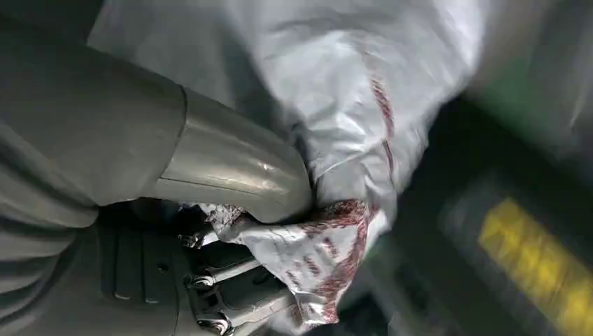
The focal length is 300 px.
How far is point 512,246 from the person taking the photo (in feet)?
0.77

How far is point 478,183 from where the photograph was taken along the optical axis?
267 millimetres

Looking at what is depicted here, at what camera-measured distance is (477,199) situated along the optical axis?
0.26m

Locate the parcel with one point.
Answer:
(336, 92)

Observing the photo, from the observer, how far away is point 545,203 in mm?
237

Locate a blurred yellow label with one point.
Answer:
(538, 269)

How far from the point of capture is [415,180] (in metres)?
0.29

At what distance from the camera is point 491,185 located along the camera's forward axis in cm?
26.1
